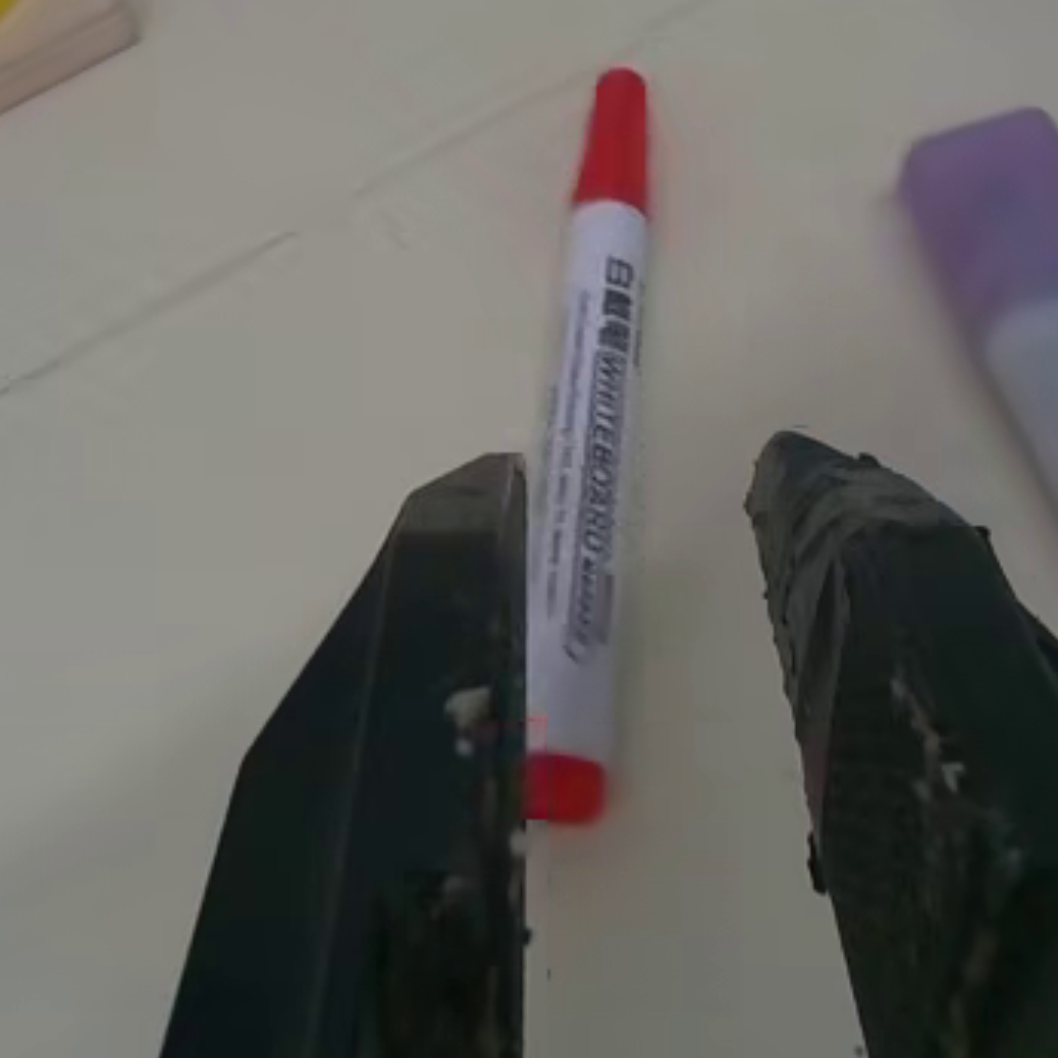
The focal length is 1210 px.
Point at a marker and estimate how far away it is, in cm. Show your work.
Position in the image: (591, 408)
Endpoints: (545, 442), (631, 448)
Apparent size = √((631 − 545)² + (448 − 442)²) = 86 px
Actual size ≈ 1.3 cm
Depth = focal length × actual size ÷ apparent size = 1210 × 1.3 ÷ 86 = 18.3 cm
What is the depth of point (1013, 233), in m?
0.19
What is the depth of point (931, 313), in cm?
20.1
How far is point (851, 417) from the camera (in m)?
0.19
